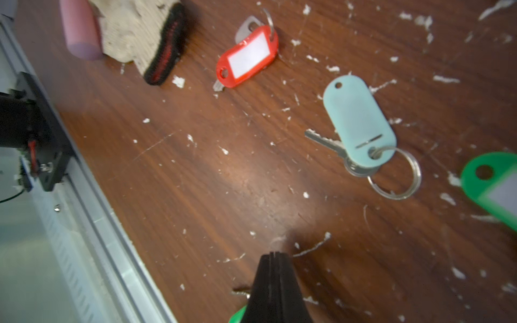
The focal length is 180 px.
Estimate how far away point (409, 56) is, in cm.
9.2
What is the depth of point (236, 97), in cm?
13.4
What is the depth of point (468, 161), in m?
0.081
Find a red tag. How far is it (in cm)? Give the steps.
Pixel: (243, 61)
Edges: (218, 79), (277, 35)
Apparent span = sqrt((277 - 218)^2 + (79 - 35)^2) = 74 px
Physical span: about 4.9 cm
Depth = focal length * physical span / apparent span = 180 * 4.9 / 74 = 11.9 cm
